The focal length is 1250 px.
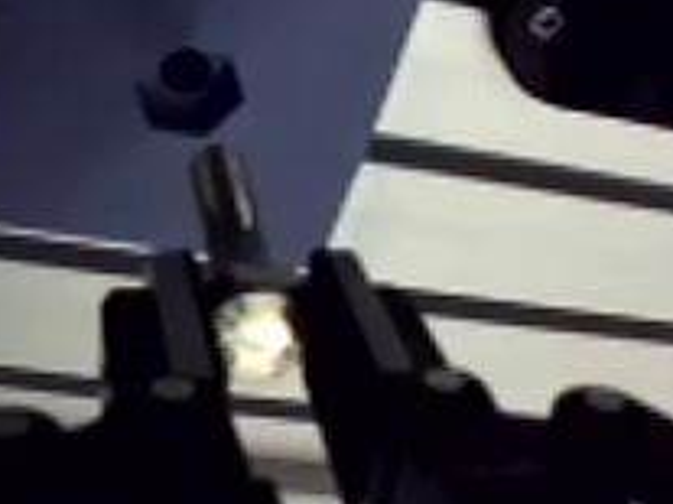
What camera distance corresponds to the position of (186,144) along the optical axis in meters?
0.23

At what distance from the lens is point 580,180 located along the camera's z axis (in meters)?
0.36

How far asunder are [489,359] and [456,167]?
7.7 centimetres

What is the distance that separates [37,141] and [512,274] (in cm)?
18.1

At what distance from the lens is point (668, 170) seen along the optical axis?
356mm

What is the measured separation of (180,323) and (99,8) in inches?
3.14

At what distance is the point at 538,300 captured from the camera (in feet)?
1.24

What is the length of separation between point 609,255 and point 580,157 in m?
0.04

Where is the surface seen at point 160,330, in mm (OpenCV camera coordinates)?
(-22, 10, 155)

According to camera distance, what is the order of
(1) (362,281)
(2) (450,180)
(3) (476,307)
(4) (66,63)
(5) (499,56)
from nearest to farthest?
(1) (362,281), (4) (66,63), (5) (499,56), (2) (450,180), (3) (476,307)

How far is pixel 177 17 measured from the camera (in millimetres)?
215

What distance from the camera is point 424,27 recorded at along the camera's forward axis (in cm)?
30.9

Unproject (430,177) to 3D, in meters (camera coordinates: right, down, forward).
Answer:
(0.026, -0.020, 0.340)

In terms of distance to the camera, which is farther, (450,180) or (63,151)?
(450,180)

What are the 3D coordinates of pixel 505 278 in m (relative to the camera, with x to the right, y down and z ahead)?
(0.050, 0.008, 0.369)

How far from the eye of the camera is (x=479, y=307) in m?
0.38

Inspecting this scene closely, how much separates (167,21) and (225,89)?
2.0cm

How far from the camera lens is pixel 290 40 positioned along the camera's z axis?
0.731 ft

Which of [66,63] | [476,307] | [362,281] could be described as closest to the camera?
[362,281]

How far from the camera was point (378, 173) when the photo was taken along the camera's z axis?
337 millimetres

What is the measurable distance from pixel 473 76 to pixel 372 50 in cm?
9.8

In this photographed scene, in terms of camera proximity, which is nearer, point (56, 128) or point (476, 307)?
point (56, 128)
